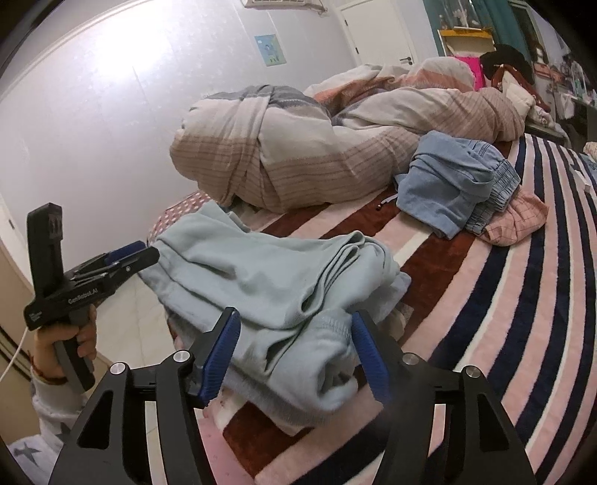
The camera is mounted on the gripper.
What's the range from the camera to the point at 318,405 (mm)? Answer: Close to 96mm.
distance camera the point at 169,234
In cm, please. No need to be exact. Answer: It's roughly 27cm from the lens.
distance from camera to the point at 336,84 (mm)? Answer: I'd say 505mm.
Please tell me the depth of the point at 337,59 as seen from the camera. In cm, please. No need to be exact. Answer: It's about 216cm away.
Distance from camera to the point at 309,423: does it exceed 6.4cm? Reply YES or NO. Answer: YES
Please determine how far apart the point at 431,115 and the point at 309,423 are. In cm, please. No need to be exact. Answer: 65cm
